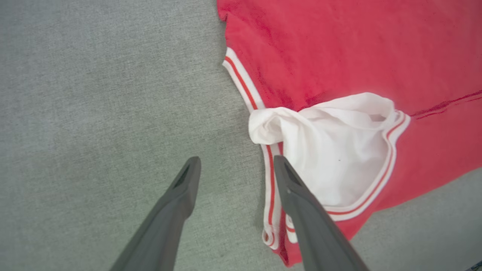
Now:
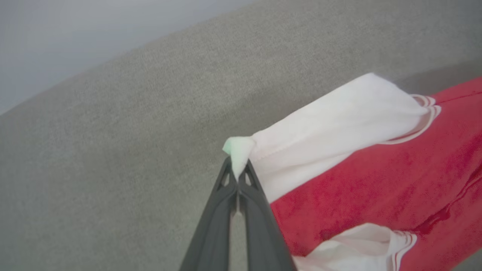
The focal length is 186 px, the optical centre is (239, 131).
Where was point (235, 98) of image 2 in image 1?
hidden
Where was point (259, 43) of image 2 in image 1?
out of view
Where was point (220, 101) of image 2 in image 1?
hidden
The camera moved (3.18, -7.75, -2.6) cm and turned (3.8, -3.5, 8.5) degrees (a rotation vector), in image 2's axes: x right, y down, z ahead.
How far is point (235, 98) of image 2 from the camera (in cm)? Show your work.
Same point in image 1: hidden, so can't triangulate
Estimated depth ≈ 24.7 cm
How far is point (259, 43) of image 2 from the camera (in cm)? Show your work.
Same point in image 1: out of view, so can't triangulate
Estimated depth ≈ 27.2 cm
